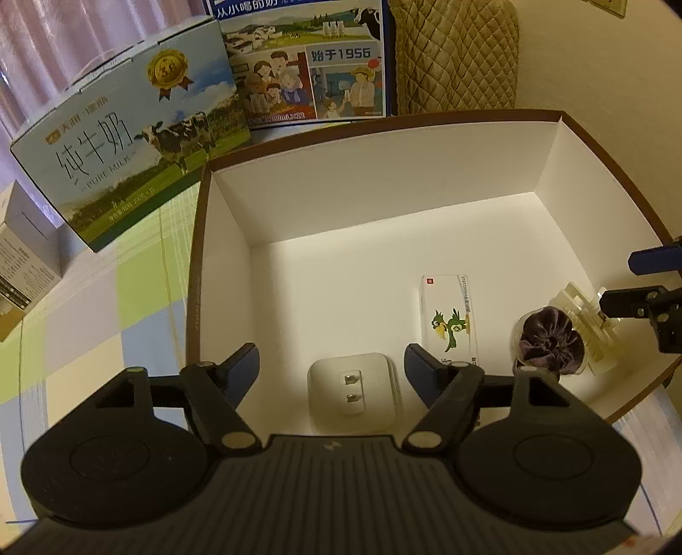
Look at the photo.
Check which of the spot at <278, 439> and the spot at <420, 183> is farther from the camera. -> The spot at <420, 183>
How far does the big white box @ <384, 205> lie from the point of view of this shot? Give it in millimeters. -> ~301 mm
How far is the spot at <570, 441> from me, looking through this camera? Give it in millimeters. -> ~49 mm
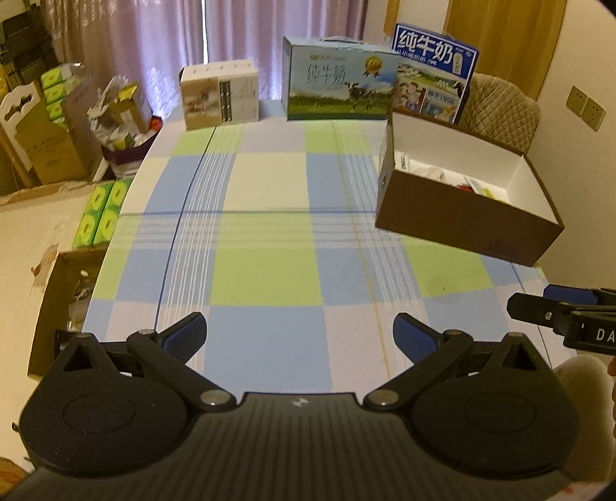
Check which of the checked bench @ <270, 270> and the spot at <121, 74> is farther from the camera. -> The spot at <121, 74>
How far does the spot at <236, 79> lie from the point of view of this shot? Give it in millimeters. -> ~555 mm
How far is the spot at <475, 113> from me, looking through this camera? Give it in millimeters. -> ~731 mm
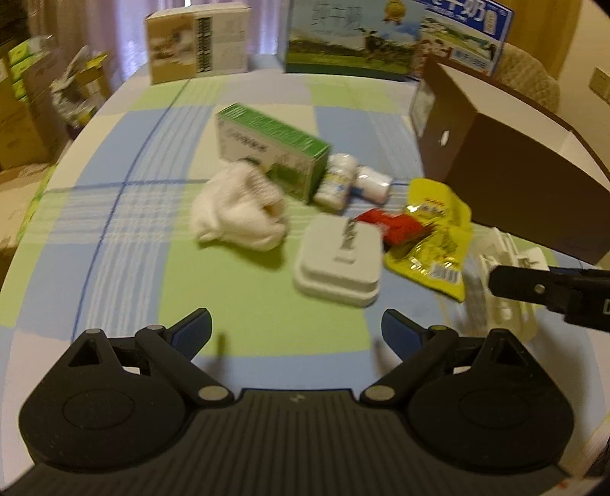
Check which of the yellow pouch @ <435, 237> and the spot at <217, 86> is farther from the camera. -> The spot at <217, 86>
How far does the spot at <163, 443> lie from the point of view of this shot? Give it in millimeters. -> ~41 mm
How far is the spot at <123, 189> from me, looking through this camera? Give it in millimeters. -> ~253 mm
